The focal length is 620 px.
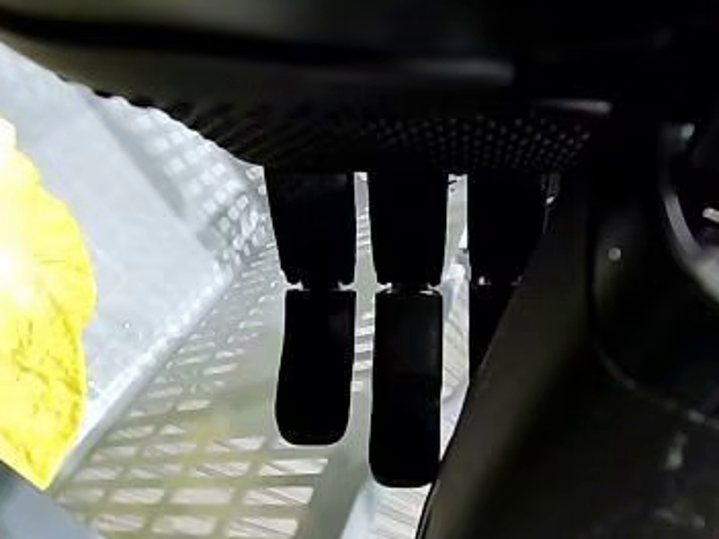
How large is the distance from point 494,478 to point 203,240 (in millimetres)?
411

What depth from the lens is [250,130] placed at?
76 mm

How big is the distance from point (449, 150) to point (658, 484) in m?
0.046

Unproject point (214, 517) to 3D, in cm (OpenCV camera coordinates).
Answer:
(-5.8, 10.1, 25.5)

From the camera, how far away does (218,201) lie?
476 millimetres

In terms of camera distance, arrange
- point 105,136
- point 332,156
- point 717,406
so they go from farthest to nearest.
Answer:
1. point 105,136
2. point 332,156
3. point 717,406

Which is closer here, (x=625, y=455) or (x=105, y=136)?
(x=625, y=455)

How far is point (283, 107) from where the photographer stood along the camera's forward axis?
2.68 inches

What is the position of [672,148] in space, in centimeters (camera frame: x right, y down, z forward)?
(2.6, -1.0, 5.0)

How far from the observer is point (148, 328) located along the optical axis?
0.397 m

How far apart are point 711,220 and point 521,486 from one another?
32 mm

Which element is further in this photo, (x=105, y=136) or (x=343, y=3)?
(x=105, y=136)

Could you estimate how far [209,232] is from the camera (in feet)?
1.510

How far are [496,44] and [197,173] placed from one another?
43.5 centimetres

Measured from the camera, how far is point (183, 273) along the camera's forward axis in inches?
17.03

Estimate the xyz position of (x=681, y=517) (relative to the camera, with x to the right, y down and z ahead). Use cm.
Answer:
(3.1, 2.4, 5.5)

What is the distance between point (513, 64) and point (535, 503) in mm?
43

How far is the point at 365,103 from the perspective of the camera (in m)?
0.065

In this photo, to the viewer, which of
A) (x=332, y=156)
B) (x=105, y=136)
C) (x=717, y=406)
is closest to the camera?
(x=717, y=406)

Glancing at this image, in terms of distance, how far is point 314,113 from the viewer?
0.069 meters

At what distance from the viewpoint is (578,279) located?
5.2cm

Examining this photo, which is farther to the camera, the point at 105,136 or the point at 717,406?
the point at 105,136
